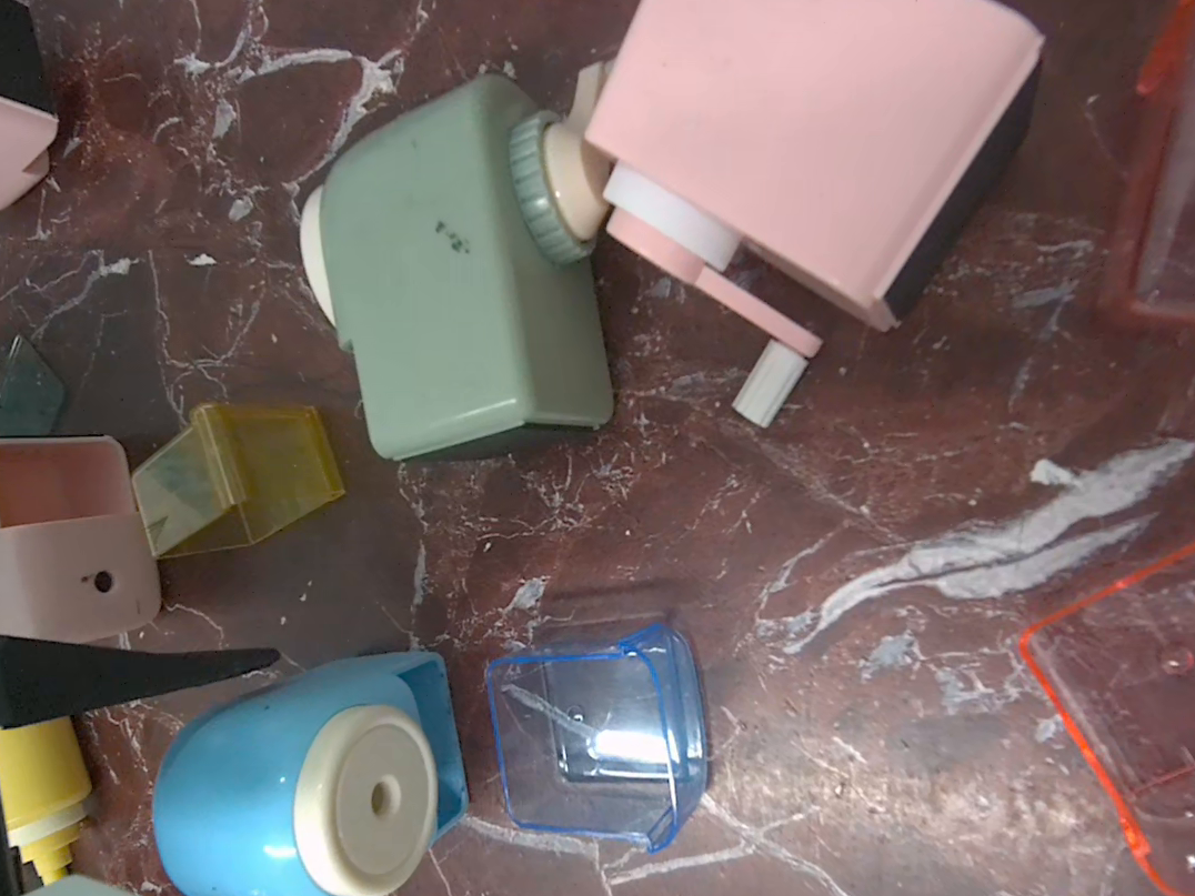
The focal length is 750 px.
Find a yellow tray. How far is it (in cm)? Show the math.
Pixel: (242, 481)
Edges: (138, 498), (331, 446)
Apparent size = √((331 - 138)² + (498 - 446)²) = 200 px
Physical size ≈ 6.8 cm
Depth = focal length × physical size / apparent size = 750 × 6.8 / 200 = 25.5 cm
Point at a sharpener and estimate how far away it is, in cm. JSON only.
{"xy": [298, 786], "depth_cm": 19.5}
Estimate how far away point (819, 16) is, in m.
0.142
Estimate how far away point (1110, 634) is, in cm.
18.0
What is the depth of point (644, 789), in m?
0.240
